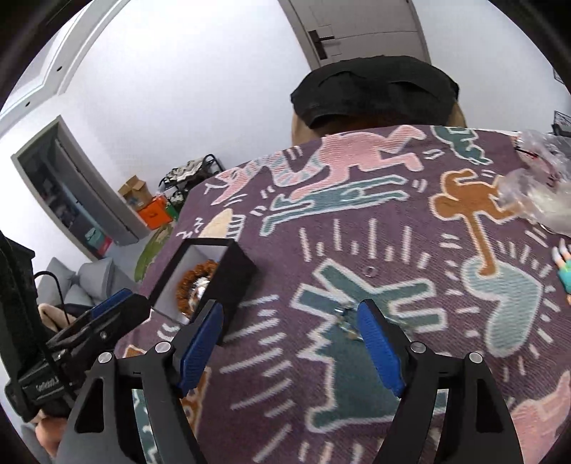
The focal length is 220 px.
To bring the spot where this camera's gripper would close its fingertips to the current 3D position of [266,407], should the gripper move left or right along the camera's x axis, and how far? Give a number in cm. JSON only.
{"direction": "left", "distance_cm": 2.2}

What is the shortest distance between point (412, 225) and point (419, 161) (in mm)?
153

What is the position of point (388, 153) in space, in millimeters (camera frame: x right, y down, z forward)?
(180, -166, 344)

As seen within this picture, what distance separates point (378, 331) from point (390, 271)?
0.474 ft

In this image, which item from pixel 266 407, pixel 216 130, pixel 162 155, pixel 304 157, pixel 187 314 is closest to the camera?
pixel 266 407

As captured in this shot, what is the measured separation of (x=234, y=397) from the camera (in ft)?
0.594

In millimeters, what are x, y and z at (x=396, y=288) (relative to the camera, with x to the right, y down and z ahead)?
(107, 43, 198)

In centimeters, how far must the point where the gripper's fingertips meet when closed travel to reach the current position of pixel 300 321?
9.8

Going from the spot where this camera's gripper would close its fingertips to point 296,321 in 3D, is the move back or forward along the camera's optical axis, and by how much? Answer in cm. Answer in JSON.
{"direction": "forward", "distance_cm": 9.0}

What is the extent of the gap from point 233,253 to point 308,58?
152.3 centimetres

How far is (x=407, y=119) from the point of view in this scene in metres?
0.422

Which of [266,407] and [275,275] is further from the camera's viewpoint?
[275,275]

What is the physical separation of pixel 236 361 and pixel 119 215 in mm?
2875

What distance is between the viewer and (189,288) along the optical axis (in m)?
0.272

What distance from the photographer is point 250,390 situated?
0.182m

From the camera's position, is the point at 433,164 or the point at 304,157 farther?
the point at 304,157

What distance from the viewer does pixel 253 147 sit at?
168.7 cm

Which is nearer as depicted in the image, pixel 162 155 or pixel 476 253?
pixel 476 253

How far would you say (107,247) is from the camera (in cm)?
264.5

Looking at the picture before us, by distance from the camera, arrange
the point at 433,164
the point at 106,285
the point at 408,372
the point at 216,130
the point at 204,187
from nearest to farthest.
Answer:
the point at 408,372, the point at 433,164, the point at 204,187, the point at 106,285, the point at 216,130

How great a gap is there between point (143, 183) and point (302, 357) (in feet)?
8.472

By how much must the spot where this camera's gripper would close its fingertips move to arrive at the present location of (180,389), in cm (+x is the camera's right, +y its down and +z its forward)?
(-3.9, 1.4, -7.1)

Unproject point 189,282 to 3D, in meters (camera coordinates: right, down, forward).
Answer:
(-0.138, 0.051, 0.279)

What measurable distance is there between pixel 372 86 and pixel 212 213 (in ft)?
1.714

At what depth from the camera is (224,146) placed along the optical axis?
169.1 centimetres

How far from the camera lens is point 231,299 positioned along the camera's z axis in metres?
0.247

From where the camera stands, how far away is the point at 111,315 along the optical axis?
9.4cm
